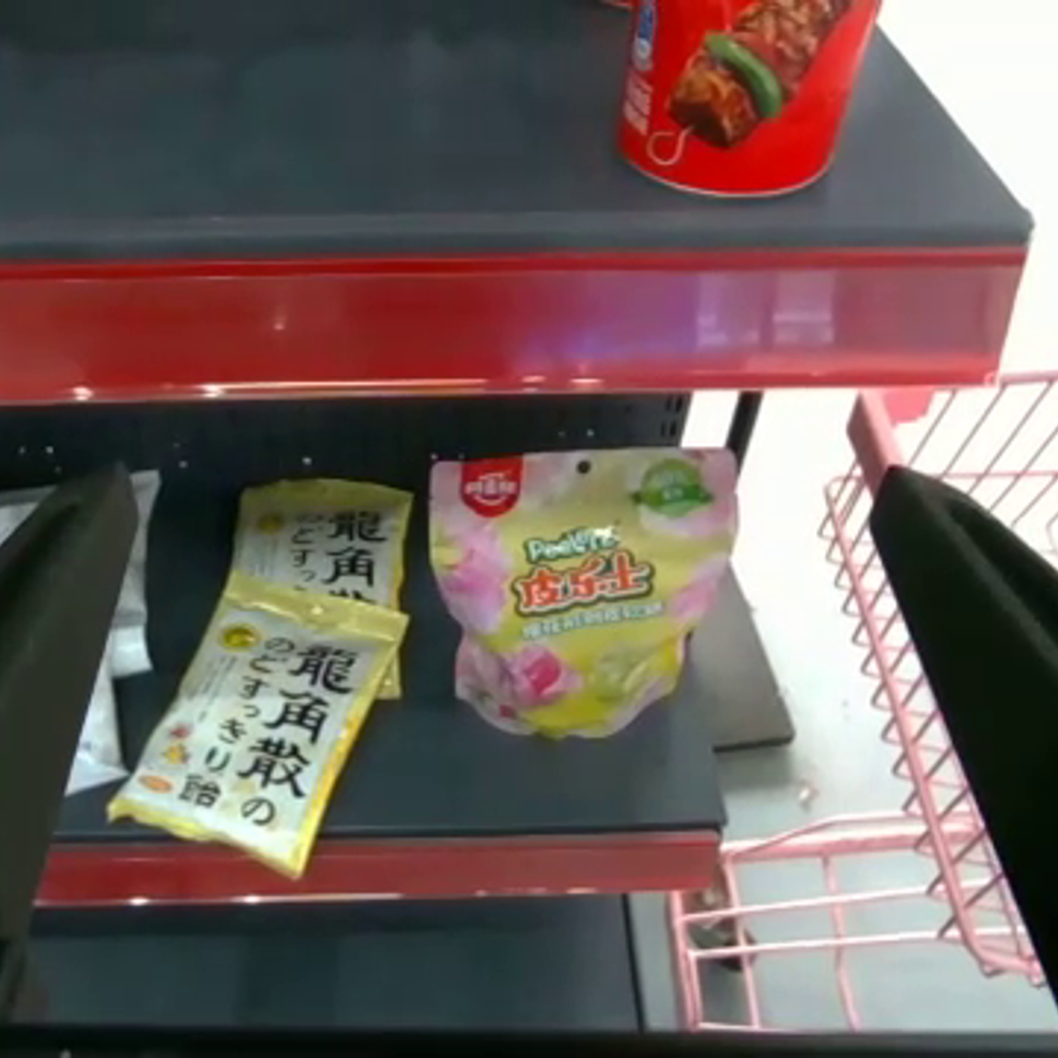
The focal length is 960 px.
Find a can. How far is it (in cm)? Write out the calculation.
Position in the image: (739, 63)
Edges: (624, 98), (850, 98)
Apparent size = 850 - 624 = 226 px
Physical size ≈ 6.4 cm
Depth = focal length * physical size / apparent size = 960 * 6.4 / 226 = 27.2 cm
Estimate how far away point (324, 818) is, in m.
0.612
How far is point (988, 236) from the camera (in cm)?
28.5
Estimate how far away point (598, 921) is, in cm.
96.1
